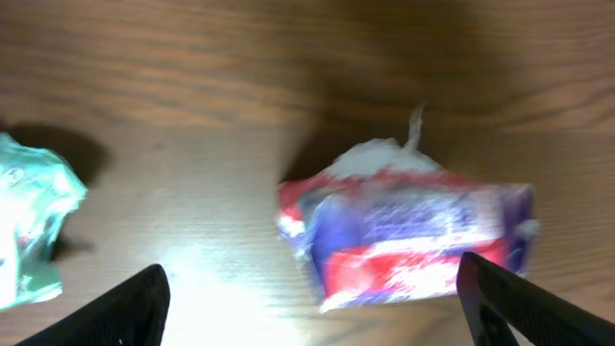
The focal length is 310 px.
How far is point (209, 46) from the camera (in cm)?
24.3
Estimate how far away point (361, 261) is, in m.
0.144
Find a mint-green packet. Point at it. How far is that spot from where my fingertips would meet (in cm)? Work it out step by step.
Where the fingertips would meet: pixel (304, 286), depth ≈ 9.5 cm
Mint-green packet: pixel (43, 190), depth ≈ 20.3 cm
Ahead = object depth - fingertip depth = 20.3 - 9.5 = 10.8 cm
Right of the fingertips ≈ -17.1 cm
Down from the fingertips ≈ -2.2 cm
Total distance = sqrt(ahead^2 + right^2 + down^2) = sqrt(10.8^2 + (-17.1)^2 + (-2.2)^2) = 20.3 cm
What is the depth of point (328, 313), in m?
0.284
